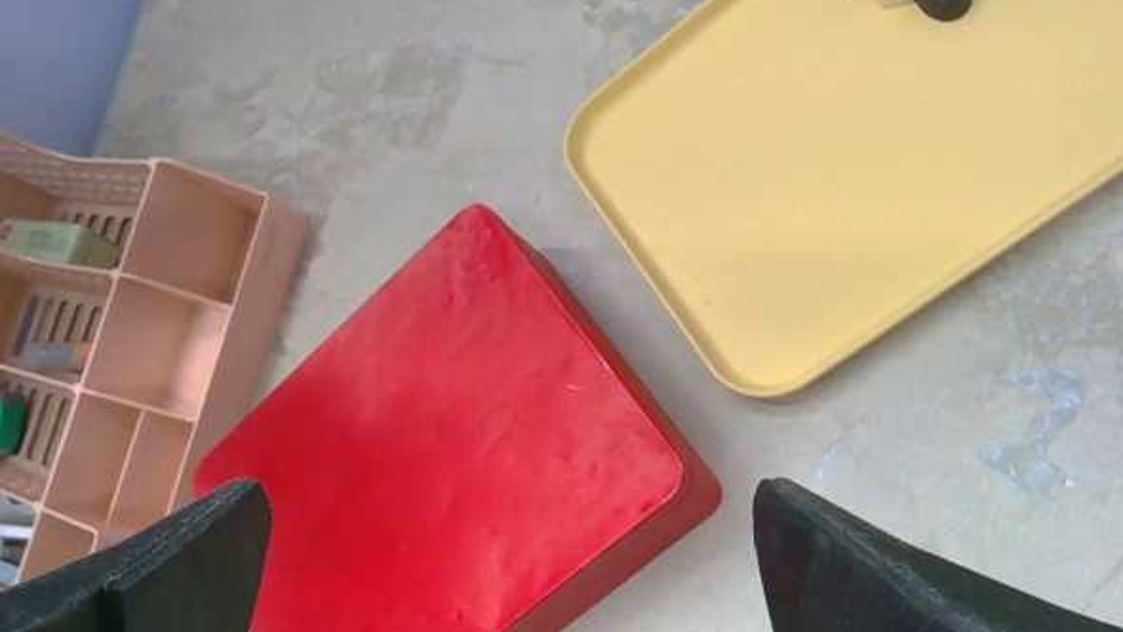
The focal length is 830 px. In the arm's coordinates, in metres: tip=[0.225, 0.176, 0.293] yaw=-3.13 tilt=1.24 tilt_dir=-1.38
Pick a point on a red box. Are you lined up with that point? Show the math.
Red box: pixel (482, 474)
Where the gripper would land if it went straight down: (794, 602)
Offset right in the image ≈ -0.130 m
Offset up in the image ≈ 0.062 m
Image right, in the arm's axes = (cos(yaw), sin(yaw)) = (cos(-3.13), sin(-3.13)) = (-1.000, -0.012)
Image up, in the arm's axes = (-sin(yaw), cos(yaw)) = (0.012, -1.000)
Move = offset right * image right + offset up * image up = -0.130 * (-1.000, -0.012) + 0.062 * (0.012, -1.000) = (0.131, -0.060) m
New position = tip + move = (0.225, 0.176) + (0.131, -0.060) = (0.356, 0.116) m
Length of the move = sqrt(0.131^2 + (-0.060)^2) = 0.144 m
Lined up (within 0.02 m)? 0.144 >= 0.02, so no
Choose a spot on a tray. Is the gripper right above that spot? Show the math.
Tray: pixel (836, 141)
Where the gripper would land if it went straight down: (794, 602)
Offset right in the image ≈ 0.046 m
Offset up in the image ≈ 0.231 m
Image right, in the arm's axes = (cos(yaw), sin(yaw)) = (cos(-3.13), sin(-3.13)) = (-1.000, -0.012)
Image up, in the arm's axes = (-sin(yaw), cos(yaw)) = (0.012, -1.000)
Move = offset right * image right + offset up * image up = 0.046 * (-1.000, -0.012) + 0.231 * (0.012, -1.000) = (-0.043, -0.232) m
New position = tip + move = (0.225, 0.176) + (-0.043, -0.232) = (0.182, -0.056) m
Length of the move = sqrt((-0.043)^2 + (-0.232)^2) = 0.236 m
Lined up (within 0.02 m)? 0.236 >= 0.02, so no
